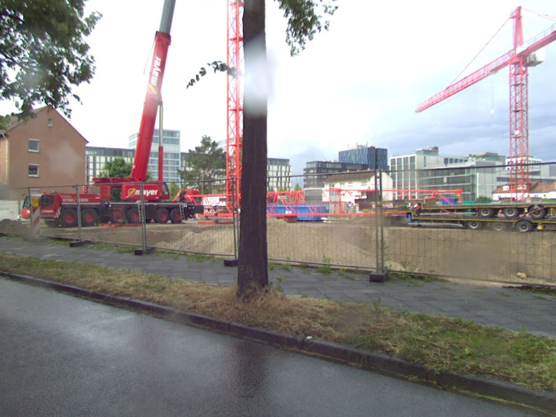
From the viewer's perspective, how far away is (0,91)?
1601 cm

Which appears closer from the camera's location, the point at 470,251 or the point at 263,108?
the point at 263,108

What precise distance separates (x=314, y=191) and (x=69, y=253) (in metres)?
7.95

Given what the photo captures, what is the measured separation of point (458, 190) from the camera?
119 ft

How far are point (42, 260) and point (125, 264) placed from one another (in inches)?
105

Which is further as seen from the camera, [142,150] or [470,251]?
[142,150]

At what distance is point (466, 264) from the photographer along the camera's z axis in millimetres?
29565

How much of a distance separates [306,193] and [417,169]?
2239 mm

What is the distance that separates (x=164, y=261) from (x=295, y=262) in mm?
3463

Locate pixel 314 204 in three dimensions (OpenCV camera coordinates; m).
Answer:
(0.72, -0.08, 9.44)

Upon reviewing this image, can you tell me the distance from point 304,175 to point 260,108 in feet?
11.7

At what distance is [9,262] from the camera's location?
34.8 ft

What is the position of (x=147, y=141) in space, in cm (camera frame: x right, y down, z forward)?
(-1174, -585, 4003)

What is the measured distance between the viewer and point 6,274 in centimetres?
944

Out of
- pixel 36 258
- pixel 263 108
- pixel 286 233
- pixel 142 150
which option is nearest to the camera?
pixel 263 108

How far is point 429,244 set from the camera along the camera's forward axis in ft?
104

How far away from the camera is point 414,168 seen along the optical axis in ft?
27.3

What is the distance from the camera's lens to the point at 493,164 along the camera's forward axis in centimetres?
765

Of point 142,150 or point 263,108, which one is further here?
point 142,150

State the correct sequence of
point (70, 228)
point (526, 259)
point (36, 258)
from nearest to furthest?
point (36, 258), point (526, 259), point (70, 228)

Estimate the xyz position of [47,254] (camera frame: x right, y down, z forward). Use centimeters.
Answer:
(-667, 130, 1266)

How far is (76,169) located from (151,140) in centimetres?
1808

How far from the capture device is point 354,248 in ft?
92.2
